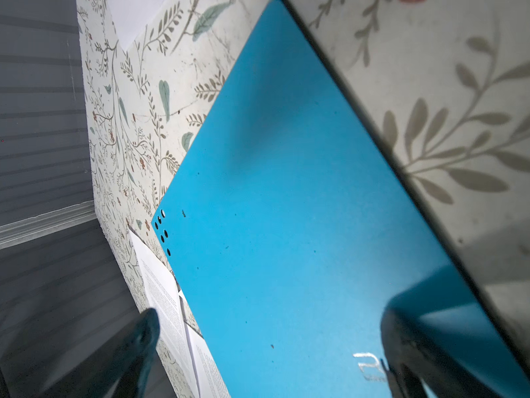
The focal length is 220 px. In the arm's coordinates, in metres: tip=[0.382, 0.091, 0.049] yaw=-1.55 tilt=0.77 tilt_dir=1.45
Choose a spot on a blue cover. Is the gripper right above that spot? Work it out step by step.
Blue cover: pixel (301, 238)
Going straight down, the gripper lands at: (310, 281)
Gap right in the picture ≈ -0.008 m
Gap up in the picture ≈ 0.020 m
Picture right, in the arm's axes = (cos(yaw), sin(yaw)) = (cos(-1.55), sin(-1.55)) = (0.021, -1.000)
Picture up, in the arm's axes = (-sin(yaw), cos(yaw)) = (1.000, 0.021)
Move = gap right * picture right + gap up * picture up = -0.008 * (0.021, -1.000) + 0.020 * (1.000, 0.021) = (0.020, 0.008) m
Goal = tip + move = (0.382, 0.091) + (0.020, 0.008) = (0.402, 0.099) m
Distance to move = sqrt(0.020^2 + 0.008^2) = 0.022 m
Lined up (within 0.02 m)? 0.022 >= 0.02, so no
